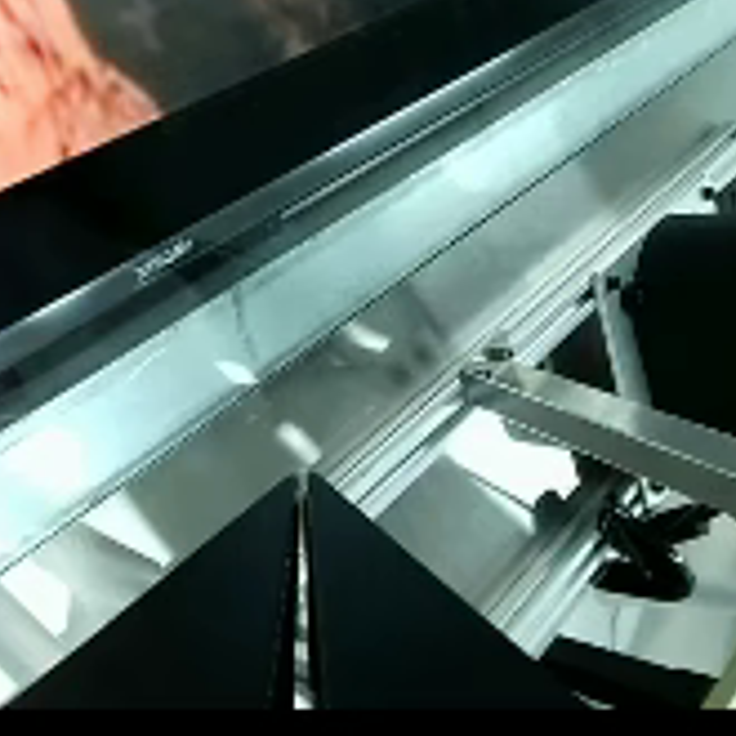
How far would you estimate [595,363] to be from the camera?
1.886 ft

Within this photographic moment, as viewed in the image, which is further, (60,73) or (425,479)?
(425,479)

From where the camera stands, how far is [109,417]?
14.12 inches

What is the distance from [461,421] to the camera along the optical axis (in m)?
0.485

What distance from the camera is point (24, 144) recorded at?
0.330 meters

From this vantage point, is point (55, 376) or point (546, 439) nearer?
point (55, 376)

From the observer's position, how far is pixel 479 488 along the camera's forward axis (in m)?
0.519

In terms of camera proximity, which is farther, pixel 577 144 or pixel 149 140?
pixel 577 144

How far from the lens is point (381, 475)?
44.6 centimetres

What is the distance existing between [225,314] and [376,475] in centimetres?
10.0

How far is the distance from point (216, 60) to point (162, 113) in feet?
0.108

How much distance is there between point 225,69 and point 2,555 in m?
0.189

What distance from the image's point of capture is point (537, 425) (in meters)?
0.453

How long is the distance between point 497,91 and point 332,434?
0.636ft

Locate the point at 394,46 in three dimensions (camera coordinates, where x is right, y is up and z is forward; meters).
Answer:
(0.012, 0.139, 0.461)

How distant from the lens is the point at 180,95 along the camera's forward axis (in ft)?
1.228

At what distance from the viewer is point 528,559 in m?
0.556

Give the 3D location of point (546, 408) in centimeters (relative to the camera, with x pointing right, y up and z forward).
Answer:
(7.3, -1.6, 44.5)

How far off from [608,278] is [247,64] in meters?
0.255

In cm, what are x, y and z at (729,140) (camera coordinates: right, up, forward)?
(22.8, 14.4, 69.1)

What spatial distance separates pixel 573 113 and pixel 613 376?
14.1 cm
